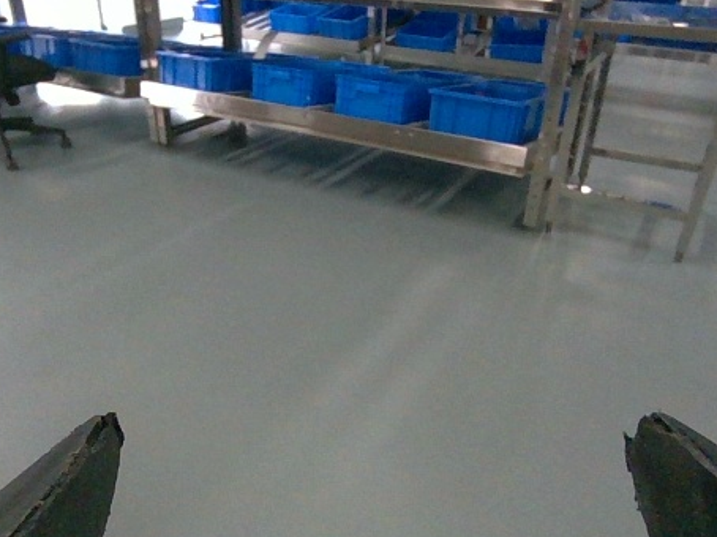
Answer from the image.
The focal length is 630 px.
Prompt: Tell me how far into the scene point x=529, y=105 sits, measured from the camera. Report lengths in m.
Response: Approximately 2.351 m.

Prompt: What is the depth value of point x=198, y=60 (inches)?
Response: 110.7 in or so.

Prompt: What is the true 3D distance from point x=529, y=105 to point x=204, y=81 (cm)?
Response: Just about 141.9 cm.

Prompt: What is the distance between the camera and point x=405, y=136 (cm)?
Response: It's 249.5 cm away.

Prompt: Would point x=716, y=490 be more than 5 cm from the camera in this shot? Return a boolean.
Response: True

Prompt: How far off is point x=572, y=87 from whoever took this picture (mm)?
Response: 2307 mm from the camera.

